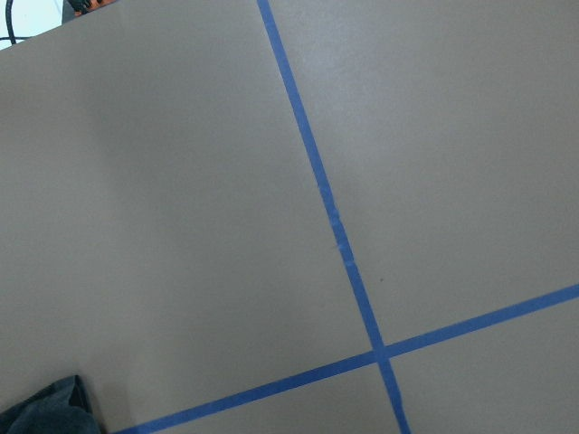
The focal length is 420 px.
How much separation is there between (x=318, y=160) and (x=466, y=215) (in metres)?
0.135

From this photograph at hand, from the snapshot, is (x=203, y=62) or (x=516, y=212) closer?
(x=516, y=212)

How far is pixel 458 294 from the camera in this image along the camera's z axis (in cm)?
34.6

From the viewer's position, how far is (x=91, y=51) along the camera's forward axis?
41.8cm

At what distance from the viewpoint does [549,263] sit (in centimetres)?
34.1

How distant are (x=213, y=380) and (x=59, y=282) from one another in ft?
0.558

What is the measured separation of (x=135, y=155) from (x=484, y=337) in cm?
34.8

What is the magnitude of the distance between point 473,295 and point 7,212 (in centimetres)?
43.5

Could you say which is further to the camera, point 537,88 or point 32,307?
point 32,307

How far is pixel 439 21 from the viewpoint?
1.246 feet

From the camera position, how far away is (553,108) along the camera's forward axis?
357 millimetres

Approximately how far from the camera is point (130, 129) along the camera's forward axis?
402mm

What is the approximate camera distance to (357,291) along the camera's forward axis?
14.04 inches

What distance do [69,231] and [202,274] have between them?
0.137 metres

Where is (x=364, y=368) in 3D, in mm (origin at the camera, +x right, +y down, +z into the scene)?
(61, 127, 348)

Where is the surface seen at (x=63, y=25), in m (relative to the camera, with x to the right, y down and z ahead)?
(-0.232, -0.194, 0.426)

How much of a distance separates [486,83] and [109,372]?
42.0 cm

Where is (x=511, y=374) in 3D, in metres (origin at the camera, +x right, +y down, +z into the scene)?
(0.176, 0.127, 0.333)

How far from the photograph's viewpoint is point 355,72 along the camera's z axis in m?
0.383

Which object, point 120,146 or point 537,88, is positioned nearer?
point 537,88

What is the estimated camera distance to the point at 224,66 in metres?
0.399
